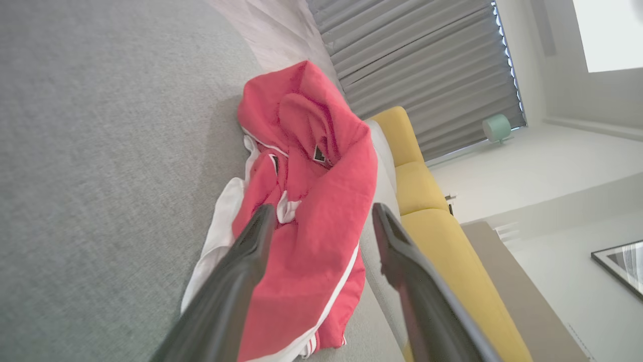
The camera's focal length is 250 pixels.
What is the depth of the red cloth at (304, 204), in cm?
18.8
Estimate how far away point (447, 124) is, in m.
3.250
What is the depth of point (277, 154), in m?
0.204
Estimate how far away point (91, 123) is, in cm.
13.6
